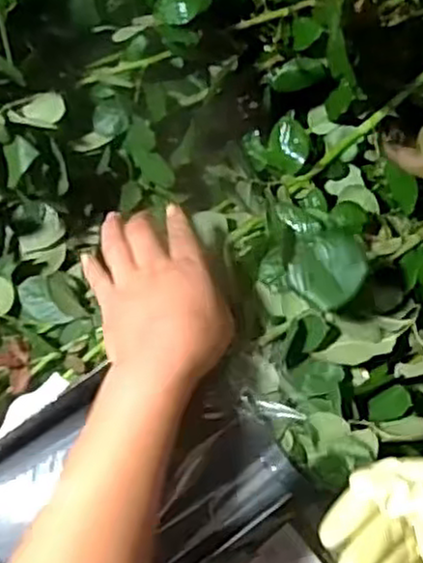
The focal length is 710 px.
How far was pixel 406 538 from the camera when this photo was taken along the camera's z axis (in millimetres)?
454

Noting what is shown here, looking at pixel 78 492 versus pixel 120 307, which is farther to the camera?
pixel 120 307

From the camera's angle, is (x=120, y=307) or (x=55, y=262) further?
(x=55, y=262)

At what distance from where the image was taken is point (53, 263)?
2.253ft

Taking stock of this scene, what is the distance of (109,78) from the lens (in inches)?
24.21

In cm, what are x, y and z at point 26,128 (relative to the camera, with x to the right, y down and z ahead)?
(-14.7, -12.4, 60.0)

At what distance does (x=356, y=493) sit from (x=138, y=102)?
0.381 m

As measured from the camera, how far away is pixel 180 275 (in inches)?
20.03

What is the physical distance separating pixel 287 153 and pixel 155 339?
0.812 ft

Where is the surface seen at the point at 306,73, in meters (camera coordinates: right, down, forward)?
(0.087, -0.188, 0.637)

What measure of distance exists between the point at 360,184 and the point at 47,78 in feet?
0.952

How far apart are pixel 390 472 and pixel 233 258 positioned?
214 mm

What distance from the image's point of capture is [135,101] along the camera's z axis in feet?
2.069

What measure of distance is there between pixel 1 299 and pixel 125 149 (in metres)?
0.172

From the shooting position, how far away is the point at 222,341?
496mm

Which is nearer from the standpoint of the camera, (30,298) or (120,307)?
(120,307)

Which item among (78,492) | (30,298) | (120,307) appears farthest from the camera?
(30,298)

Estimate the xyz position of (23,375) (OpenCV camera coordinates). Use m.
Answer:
(-0.158, 0.080, 0.635)

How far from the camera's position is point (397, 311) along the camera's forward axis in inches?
21.22

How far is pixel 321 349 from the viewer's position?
1.737 ft

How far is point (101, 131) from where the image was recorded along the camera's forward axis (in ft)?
2.102

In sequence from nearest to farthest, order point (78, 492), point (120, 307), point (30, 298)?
point (78, 492) < point (120, 307) < point (30, 298)

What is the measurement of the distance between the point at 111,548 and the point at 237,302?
241mm
